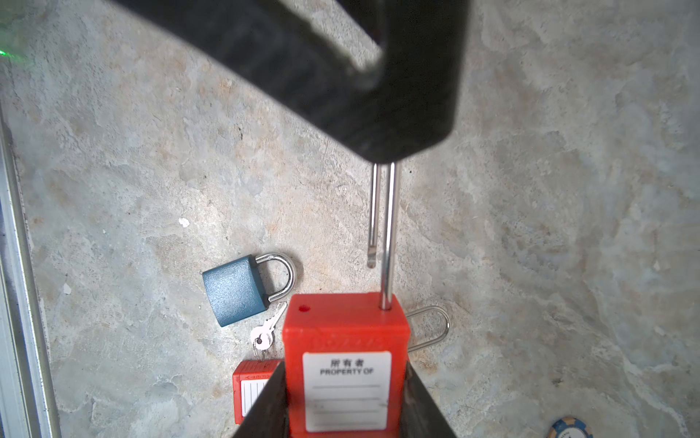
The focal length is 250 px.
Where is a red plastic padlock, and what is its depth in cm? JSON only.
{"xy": [346, 339], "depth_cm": 7.1}
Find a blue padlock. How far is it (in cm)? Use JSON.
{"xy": [239, 298], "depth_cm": 19.4}
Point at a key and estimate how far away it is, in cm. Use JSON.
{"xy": [261, 333], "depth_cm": 21.0}
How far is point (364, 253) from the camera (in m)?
0.212
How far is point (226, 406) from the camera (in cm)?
21.2
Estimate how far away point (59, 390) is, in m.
0.209
